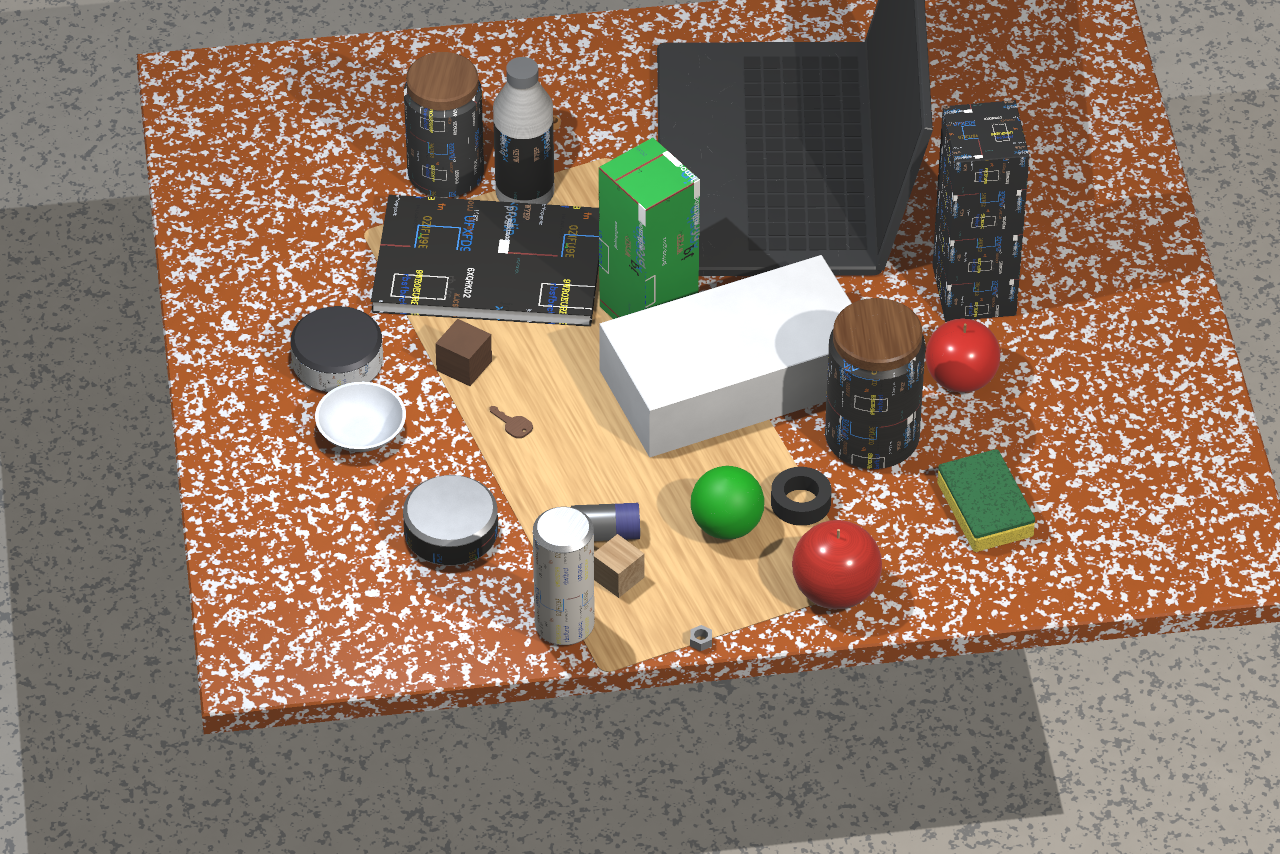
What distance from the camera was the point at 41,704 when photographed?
5416mm

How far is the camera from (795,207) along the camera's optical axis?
4.849 m

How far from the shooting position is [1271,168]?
234.57 inches

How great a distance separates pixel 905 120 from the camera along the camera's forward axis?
186.95 inches

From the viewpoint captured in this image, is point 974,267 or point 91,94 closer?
point 974,267

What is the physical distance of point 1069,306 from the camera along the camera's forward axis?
478.1 cm

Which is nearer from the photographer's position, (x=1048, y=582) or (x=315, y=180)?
(x=1048, y=582)

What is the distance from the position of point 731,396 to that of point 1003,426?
25.6 cm

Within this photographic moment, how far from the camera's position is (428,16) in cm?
612.9

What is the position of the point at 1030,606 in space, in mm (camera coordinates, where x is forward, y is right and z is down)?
(4535, 349, 160)

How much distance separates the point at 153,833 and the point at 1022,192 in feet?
4.109

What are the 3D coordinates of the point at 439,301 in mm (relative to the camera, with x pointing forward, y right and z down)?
(4762, -188, -118)

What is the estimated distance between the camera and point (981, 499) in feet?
15.044

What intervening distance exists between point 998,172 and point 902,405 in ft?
0.770

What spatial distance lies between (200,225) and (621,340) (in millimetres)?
459

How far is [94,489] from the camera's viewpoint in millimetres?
5620
